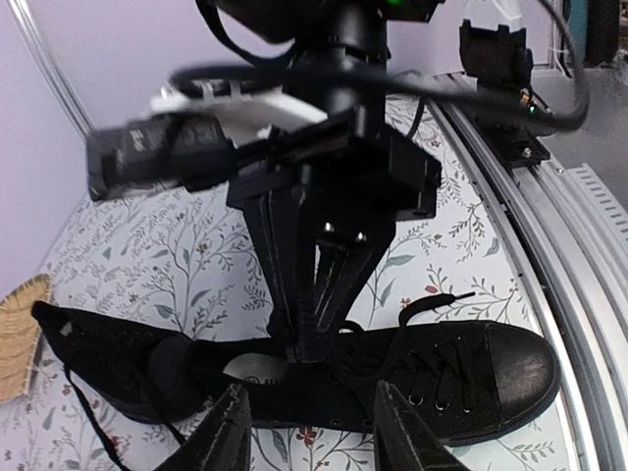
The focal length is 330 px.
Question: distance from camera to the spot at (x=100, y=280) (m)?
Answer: 0.399

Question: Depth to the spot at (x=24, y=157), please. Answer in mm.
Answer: 464

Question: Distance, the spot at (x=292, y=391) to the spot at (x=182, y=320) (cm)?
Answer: 18.0

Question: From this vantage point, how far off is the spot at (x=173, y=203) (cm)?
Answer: 47.9

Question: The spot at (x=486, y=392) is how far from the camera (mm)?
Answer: 160

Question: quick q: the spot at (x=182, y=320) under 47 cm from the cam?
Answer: Yes

